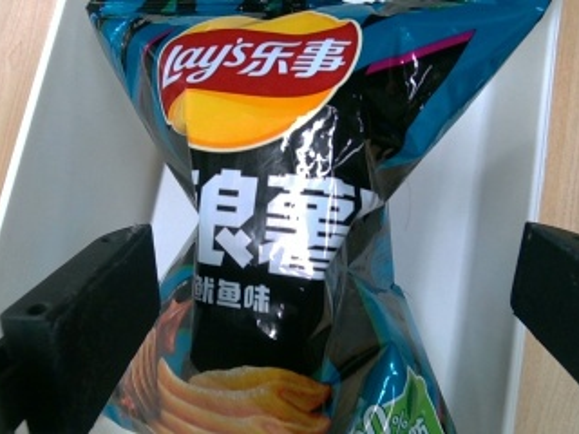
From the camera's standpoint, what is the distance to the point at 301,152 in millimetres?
91

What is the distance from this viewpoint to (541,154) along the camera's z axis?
15.9 cm

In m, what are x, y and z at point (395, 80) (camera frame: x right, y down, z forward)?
(0.026, -0.034, 0.096)

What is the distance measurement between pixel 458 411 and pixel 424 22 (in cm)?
15.8

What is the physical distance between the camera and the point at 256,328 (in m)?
0.091

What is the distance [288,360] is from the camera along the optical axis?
9.1cm

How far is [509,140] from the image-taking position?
0.575 feet

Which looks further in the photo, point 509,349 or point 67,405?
point 509,349

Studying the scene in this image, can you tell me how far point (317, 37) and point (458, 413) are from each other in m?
0.164

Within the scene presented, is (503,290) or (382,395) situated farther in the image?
(503,290)

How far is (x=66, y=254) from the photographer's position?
0.183 meters

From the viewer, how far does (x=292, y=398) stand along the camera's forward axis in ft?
0.309

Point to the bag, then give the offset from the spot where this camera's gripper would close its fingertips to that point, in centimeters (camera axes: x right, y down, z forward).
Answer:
(288, 225), offset (-1.1, -0.5, -2.3)

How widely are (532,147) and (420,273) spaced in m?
0.073

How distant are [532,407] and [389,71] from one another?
16.1 cm

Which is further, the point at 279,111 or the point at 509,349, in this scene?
the point at 509,349

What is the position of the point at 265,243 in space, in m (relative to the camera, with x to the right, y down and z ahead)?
(-0.006, 0.006, 0.090)

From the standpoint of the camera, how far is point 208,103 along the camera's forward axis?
0.098 meters
